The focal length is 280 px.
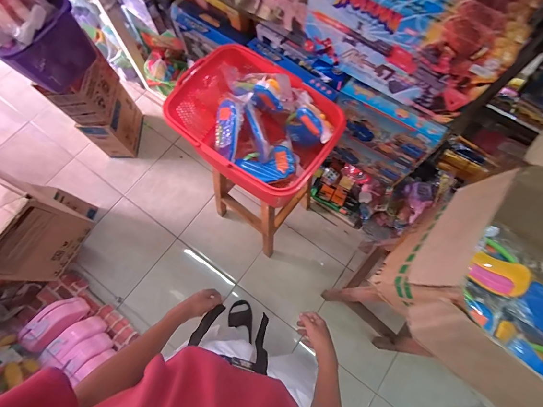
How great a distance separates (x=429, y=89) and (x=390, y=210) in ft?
2.58

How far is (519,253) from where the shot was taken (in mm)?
644

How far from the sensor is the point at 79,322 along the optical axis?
1148mm

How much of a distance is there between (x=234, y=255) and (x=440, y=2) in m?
1.17

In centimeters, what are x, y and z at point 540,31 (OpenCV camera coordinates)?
(61.7, -39.3, 63.2)

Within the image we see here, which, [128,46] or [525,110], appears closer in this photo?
[525,110]

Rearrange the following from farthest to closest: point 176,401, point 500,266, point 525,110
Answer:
point 525,110, point 500,266, point 176,401

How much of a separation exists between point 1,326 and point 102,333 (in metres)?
0.47

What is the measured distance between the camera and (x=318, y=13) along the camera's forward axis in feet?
2.01

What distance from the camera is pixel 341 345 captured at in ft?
4.19

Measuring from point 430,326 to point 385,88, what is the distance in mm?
526

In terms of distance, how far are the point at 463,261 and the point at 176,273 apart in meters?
1.24

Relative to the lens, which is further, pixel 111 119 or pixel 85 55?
pixel 111 119

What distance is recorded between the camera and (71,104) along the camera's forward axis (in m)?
1.12

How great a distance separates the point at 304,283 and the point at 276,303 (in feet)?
0.57

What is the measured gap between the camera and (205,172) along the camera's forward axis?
1495 mm

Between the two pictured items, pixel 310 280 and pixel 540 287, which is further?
pixel 310 280

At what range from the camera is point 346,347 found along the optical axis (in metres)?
1.27

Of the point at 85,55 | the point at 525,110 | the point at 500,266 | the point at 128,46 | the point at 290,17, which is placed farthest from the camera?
the point at 128,46

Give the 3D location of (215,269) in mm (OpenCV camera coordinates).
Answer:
(-279, 329, 1366)

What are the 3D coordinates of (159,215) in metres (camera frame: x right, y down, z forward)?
(-0.598, 0.065, 1.475)

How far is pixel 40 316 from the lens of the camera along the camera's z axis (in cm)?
107.9

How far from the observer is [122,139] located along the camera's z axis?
4.583 feet
